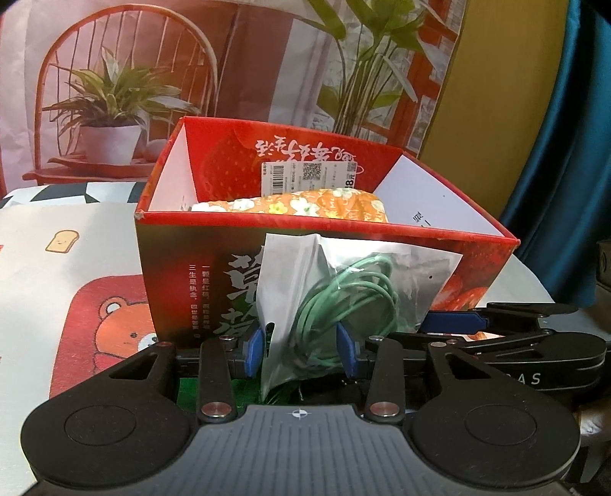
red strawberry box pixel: column 183, row 275
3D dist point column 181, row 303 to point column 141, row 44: 51.2 cm
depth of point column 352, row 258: 15.2 cm
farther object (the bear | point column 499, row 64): Point column 499, row 64
